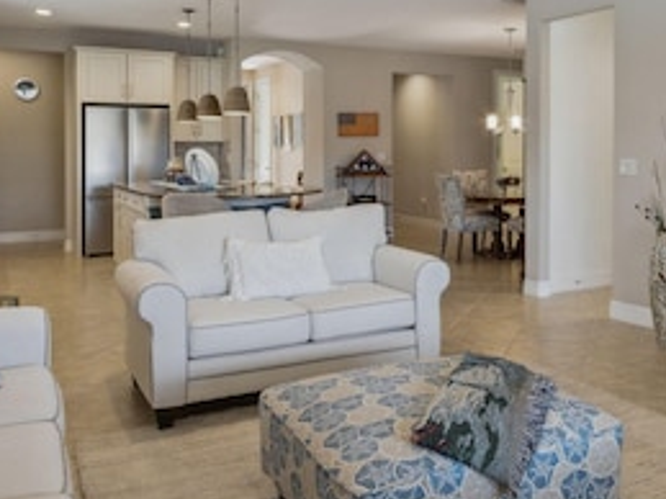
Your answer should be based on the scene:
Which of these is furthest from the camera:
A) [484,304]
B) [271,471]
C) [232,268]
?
[484,304]

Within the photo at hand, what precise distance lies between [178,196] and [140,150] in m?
2.97

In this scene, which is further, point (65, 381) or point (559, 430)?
point (65, 381)

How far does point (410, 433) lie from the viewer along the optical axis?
2340 millimetres

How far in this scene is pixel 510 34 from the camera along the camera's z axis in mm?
8975

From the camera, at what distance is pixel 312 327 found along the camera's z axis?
3837mm

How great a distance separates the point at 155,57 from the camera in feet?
30.5

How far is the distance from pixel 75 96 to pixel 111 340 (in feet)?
15.0

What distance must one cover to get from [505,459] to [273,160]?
33.2 ft

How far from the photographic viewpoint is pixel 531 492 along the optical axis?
2265mm

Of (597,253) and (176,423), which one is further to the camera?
(597,253)

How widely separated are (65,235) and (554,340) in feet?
24.2

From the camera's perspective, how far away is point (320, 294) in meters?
4.15

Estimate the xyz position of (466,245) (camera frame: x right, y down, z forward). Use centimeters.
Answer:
(168, -5, 920)

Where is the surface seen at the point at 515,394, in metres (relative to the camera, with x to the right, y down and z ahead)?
(0.57, 0.44, 2.30)

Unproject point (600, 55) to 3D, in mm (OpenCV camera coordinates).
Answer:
(2358, -1705, 6212)

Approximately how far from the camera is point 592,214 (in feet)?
21.1

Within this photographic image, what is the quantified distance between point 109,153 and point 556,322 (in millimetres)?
5839

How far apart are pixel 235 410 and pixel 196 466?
65 cm

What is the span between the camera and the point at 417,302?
13.2 feet

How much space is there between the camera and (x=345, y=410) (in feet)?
8.38

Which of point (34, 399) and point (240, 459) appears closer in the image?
point (34, 399)

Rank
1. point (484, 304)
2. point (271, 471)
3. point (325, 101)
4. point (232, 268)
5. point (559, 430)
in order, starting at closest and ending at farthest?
point (559, 430) < point (271, 471) < point (232, 268) < point (484, 304) < point (325, 101)
